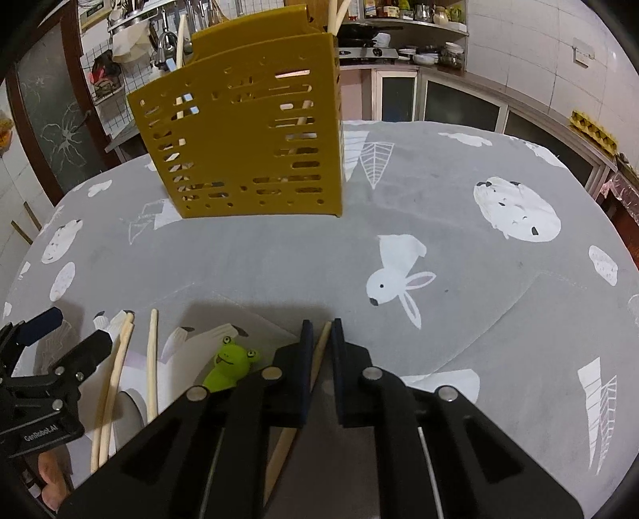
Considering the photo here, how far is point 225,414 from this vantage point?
6.2 centimetres

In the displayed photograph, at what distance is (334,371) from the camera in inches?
3.48

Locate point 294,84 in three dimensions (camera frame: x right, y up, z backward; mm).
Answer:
(-15, 101, -112)

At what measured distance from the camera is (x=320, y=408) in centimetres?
10.1

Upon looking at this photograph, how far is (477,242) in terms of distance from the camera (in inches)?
6.03

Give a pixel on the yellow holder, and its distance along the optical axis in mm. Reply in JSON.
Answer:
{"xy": [244, 132], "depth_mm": 138}

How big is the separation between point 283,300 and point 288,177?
0.276 feet

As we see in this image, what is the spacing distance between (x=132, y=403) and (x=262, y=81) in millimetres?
206

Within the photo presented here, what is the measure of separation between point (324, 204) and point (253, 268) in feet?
0.230

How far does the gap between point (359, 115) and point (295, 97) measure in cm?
123.0

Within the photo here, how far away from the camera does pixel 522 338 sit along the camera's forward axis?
10.6 centimetres

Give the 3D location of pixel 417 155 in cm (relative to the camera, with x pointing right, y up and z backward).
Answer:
(10.2, 11.2, -22.7)

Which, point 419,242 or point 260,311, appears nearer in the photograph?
point 260,311

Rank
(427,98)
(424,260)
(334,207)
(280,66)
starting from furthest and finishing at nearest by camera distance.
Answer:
(427,98) > (334,207) > (424,260) > (280,66)

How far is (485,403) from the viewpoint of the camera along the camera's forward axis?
8.9 cm

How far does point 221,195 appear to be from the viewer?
0.605 feet

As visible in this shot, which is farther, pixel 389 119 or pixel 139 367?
pixel 389 119

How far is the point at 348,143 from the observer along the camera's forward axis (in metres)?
0.247
